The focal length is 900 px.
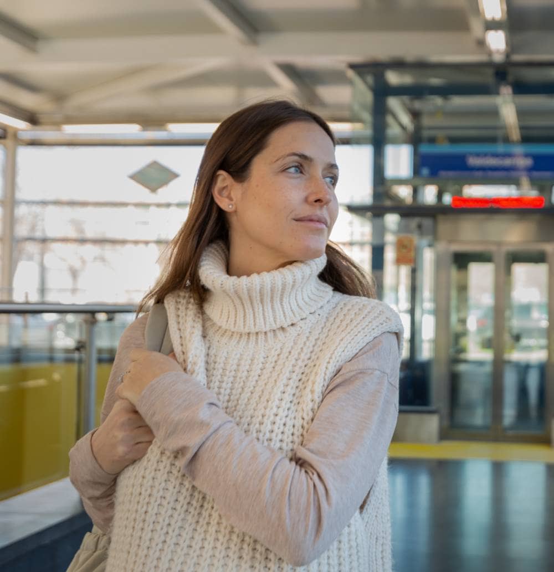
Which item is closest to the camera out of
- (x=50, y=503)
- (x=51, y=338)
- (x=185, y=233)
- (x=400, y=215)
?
(x=185, y=233)

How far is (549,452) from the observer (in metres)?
9.42

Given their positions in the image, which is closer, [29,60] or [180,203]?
[29,60]

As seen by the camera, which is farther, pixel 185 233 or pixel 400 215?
pixel 400 215

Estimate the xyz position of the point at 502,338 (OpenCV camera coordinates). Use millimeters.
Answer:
(2629, 614, 10453)

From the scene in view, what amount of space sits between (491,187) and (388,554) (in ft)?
29.8

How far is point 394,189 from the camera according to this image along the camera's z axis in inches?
400

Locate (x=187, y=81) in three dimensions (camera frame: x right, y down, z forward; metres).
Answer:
(-1.36, -3.11, 13.62)

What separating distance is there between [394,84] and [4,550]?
27.1 ft

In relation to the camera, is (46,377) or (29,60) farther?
(29,60)

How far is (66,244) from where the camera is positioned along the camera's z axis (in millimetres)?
18094

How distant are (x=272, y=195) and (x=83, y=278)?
17.1 m

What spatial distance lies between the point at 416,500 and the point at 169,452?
17.7 ft

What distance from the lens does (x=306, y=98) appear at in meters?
13.7

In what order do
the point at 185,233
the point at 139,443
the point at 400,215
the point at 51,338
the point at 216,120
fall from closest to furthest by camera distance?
the point at 139,443 → the point at 185,233 → the point at 51,338 → the point at 400,215 → the point at 216,120

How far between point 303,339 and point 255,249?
20 centimetres

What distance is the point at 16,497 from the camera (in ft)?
14.0

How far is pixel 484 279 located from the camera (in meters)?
10.5

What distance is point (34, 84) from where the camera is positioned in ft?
46.5

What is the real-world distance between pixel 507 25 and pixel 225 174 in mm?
8406

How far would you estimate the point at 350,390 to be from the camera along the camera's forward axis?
1.26 metres

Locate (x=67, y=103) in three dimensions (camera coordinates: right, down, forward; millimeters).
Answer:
(-3463, -3027, 14828)

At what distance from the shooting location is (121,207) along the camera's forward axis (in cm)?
1755
